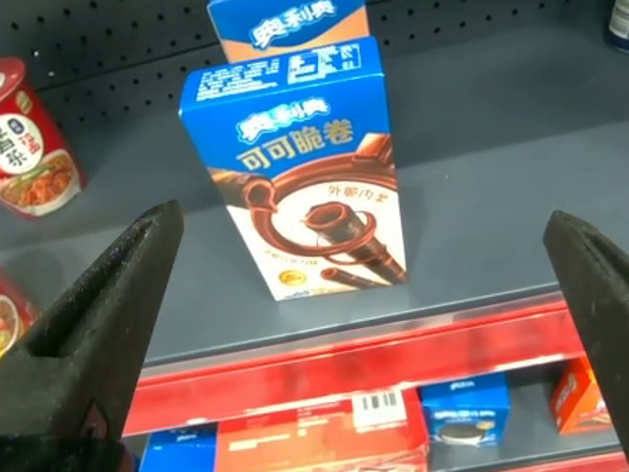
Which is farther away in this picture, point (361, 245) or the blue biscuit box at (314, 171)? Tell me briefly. I'd go with point (361, 245).
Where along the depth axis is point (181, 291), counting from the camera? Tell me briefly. Estimated at 330 millimetres.
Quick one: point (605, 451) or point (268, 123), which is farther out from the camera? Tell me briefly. point (605, 451)
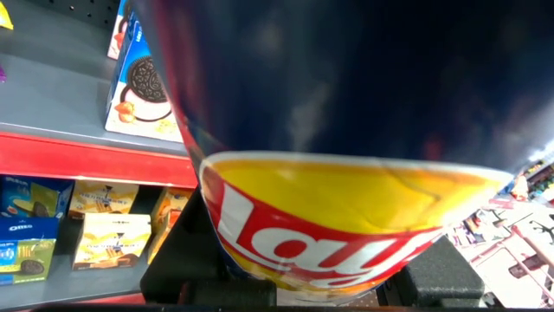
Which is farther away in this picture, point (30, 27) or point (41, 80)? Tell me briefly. I'd go with point (30, 27).
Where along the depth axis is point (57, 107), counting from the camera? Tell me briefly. Estimated at 311 millimetres.
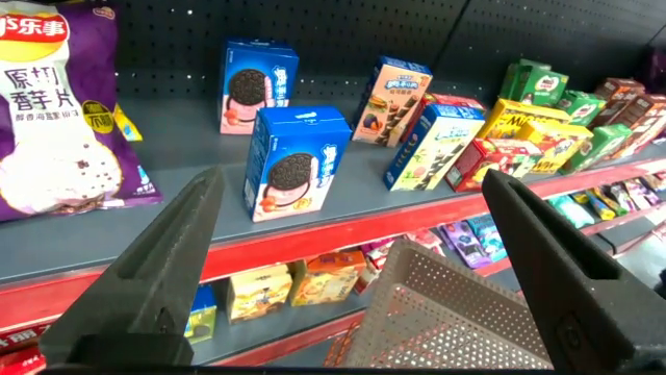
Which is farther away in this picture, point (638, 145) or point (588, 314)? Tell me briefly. I'd go with point (638, 145).
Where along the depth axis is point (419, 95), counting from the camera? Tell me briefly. Estimated at 568 millimetres.
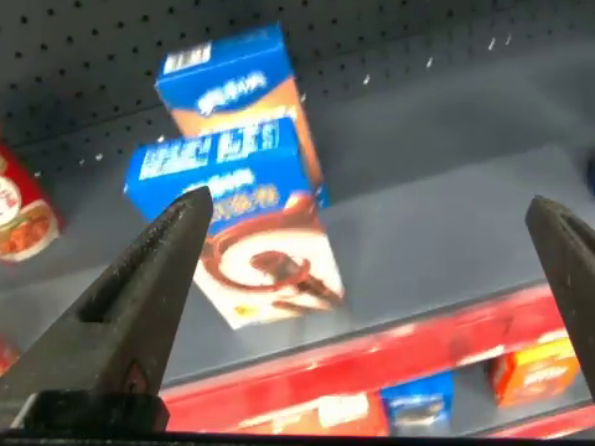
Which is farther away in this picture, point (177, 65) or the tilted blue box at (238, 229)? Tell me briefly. I'd go with point (177, 65).
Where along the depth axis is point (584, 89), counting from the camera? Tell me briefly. Estimated at 405 millimetres.
